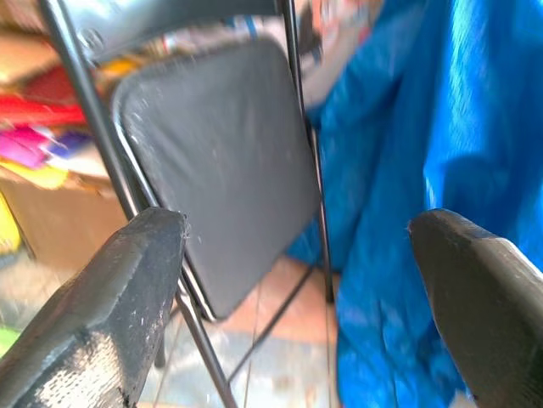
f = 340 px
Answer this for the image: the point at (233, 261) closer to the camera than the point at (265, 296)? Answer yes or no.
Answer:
Yes
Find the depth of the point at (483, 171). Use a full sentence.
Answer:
The camera's distance to the point at (483, 171) comes out to 49.8 cm.
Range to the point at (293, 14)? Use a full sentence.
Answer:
The distance between the lens and the point at (293, 14) is 61.7 cm.
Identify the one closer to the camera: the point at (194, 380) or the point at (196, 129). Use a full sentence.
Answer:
In the depth comparison of the point at (194, 380) and the point at (196, 129), the closer one is the point at (196, 129).
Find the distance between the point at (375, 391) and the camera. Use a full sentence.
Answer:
The point at (375, 391) appears at a camera distance of 78.9 cm.
